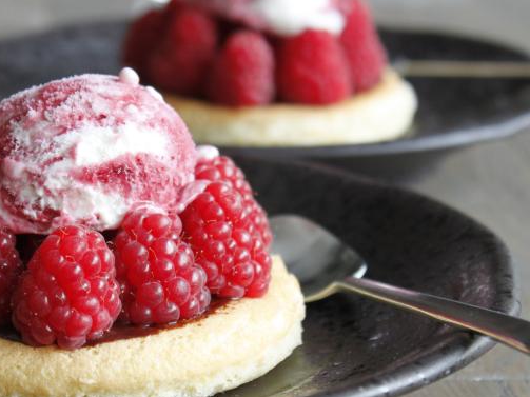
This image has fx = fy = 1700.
| measured depth of the round sponge cake seen at [100, 364] | 34 centimeters |
| camera distance difference the metal spoon seen at [348, 274] vs the pile of raspberry seen at [78, 260] | 5 centimeters |
| the ice cream scoop seen at [80, 155] z distance from camera | 36 centimeters |
| pixel [309, 126] camera range | 51 centimeters |
| camera depth of pixel [255, 55] | 51 centimeters |
| farther from viewpoint pixel [306, 226] vs pixel [168, 343] | Pixel [306, 226] |
| the metal spoon seen at [348, 274] to the round sponge cake seen at [100, 364] dist | 8 centimeters |
| est. distance the pile of raspberry seen at [78, 260] to the ice cream scoop seen at [80, 155] | 3 centimeters |
